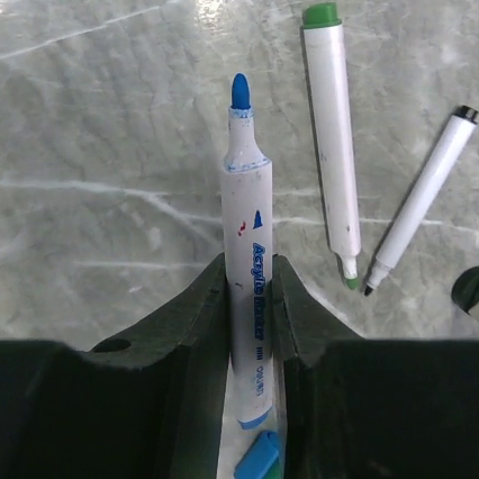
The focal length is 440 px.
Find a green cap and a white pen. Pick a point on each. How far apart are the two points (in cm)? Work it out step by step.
Green cap: pixel (322, 15), depth ≈ 14.4 cm
White pen: pixel (462, 124), depth ≈ 17.1 cm
Difference across the image ≈ 6.5 cm
Depth difference = 17.1 − 14.4 = 2.7 cm
Total distance = √(difference across the image² + depth difference²) = √(6.5² + 2.7²) = 7.0 cm
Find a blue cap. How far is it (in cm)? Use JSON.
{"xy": [262, 455], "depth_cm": 21.3}
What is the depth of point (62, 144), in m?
0.15
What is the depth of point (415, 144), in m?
0.18
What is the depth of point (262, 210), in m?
0.11
